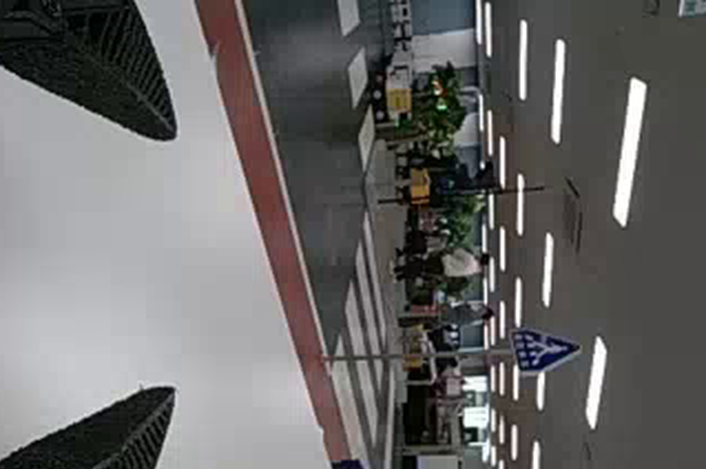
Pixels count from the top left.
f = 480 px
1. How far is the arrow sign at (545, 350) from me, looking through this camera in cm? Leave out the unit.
360
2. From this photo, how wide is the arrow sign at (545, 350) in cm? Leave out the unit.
41
